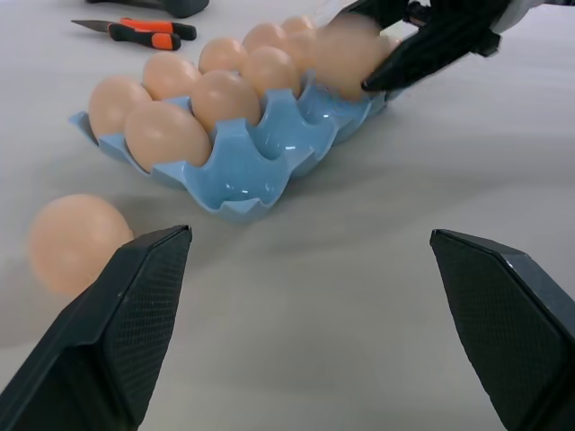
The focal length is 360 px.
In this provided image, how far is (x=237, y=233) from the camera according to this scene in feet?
0.62

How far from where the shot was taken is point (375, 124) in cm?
27.8

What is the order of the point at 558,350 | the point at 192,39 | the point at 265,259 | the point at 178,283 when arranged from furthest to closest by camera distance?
the point at 192,39 > the point at 265,259 > the point at 178,283 > the point at 558,350

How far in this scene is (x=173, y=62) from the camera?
0.23 metres

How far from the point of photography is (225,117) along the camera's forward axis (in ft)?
0.66

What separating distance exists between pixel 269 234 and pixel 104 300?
127 millimetres

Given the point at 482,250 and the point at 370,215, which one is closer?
the point at 482,250

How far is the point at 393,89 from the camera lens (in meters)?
0.21

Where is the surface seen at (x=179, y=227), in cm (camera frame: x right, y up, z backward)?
(-3.0, -0.3, -9.7)

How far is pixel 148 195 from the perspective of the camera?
0.711 ft

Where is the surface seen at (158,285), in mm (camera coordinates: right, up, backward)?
(-28, -15, -77)

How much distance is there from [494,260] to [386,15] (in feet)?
0.71

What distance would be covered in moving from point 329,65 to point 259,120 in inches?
2.42

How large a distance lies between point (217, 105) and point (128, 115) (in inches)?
1.99

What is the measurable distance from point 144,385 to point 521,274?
77 millimetres

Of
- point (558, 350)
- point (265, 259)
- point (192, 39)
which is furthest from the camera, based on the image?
point (192, 39)

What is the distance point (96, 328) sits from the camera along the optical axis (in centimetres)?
5.7

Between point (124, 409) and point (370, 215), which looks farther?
point (370, 215)

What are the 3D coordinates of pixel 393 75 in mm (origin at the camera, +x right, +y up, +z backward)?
(63, 83, -207)

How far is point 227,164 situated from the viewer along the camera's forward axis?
19.0cm

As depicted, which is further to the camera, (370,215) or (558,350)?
(370,215)

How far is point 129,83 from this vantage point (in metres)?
0.21

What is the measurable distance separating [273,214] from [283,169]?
26 millimetres
